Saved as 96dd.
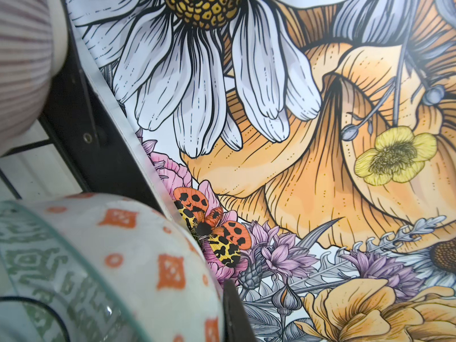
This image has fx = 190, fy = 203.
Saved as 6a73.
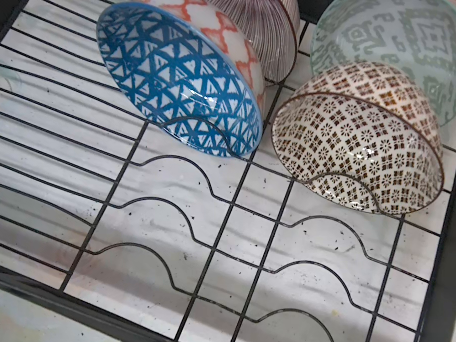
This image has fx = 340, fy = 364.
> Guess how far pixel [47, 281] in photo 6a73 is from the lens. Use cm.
29.1 centimetres
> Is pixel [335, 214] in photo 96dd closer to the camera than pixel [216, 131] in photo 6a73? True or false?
true
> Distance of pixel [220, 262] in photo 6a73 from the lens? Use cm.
26.9 centimetres
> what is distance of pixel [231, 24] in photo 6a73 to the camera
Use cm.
22.4 centimetres
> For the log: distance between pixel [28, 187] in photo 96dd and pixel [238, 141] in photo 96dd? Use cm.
18.3 centimetres
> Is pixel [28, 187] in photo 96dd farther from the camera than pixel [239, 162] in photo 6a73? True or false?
false
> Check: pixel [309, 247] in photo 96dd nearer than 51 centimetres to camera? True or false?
true
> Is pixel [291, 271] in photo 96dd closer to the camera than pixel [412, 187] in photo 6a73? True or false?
false
